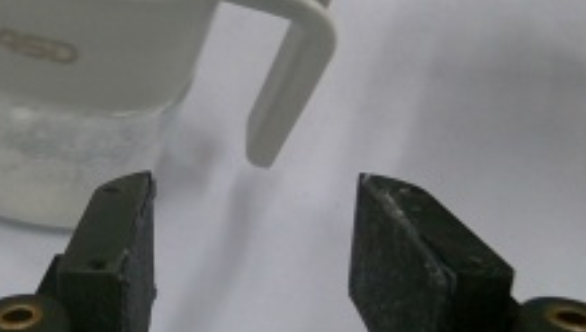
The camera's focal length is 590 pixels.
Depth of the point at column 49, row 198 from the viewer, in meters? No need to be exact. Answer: 0.17m
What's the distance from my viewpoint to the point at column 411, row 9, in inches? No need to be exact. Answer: 12in
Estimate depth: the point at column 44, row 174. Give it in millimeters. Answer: 163mm
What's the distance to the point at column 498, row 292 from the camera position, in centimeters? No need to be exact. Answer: 8cm
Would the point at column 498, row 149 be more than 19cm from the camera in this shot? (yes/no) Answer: yes
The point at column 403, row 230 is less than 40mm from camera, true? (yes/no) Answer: no
